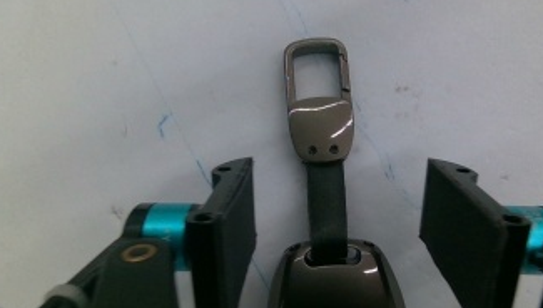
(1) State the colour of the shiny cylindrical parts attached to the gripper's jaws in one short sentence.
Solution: They are turquoise blue.
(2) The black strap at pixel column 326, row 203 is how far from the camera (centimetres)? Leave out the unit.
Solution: 10.8
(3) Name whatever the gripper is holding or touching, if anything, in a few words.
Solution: Nothing; the jaws are open.
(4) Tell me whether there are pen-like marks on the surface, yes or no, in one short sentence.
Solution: Yes, there are some faint marks on the surface.
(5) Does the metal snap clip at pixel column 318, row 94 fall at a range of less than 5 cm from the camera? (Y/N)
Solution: N
